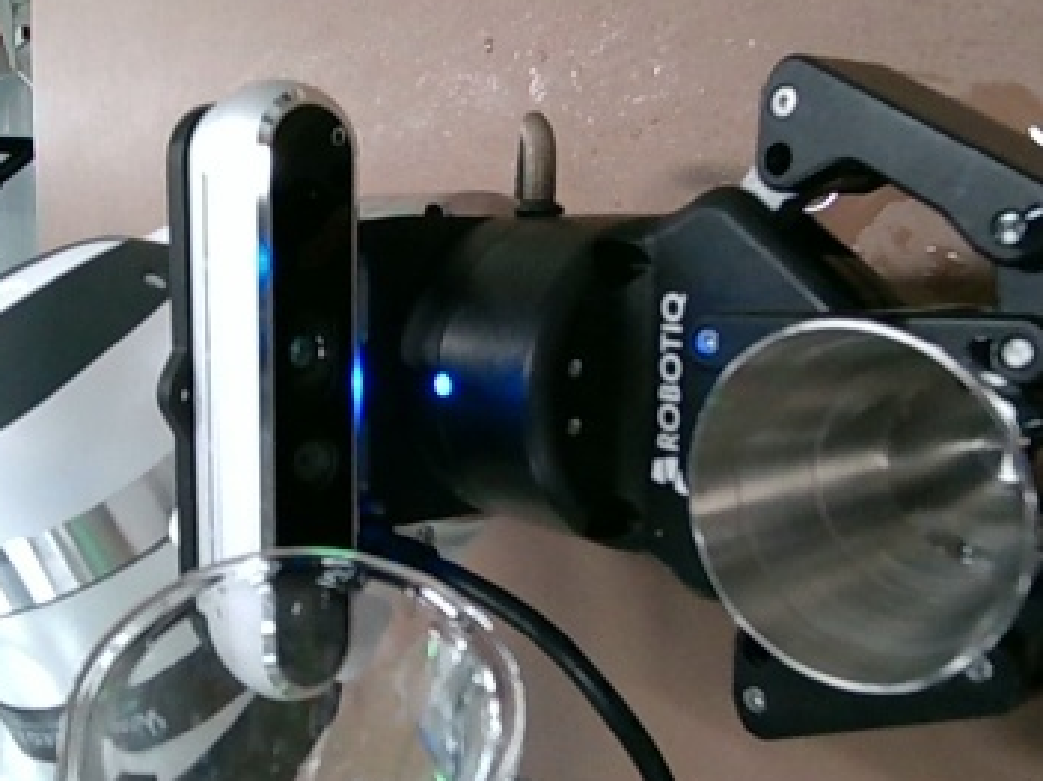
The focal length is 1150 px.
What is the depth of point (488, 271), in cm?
24.0
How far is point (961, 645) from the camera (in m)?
0.15
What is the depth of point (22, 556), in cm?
30.1
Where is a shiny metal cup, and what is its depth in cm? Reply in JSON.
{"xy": [860, 485], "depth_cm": 17.1}
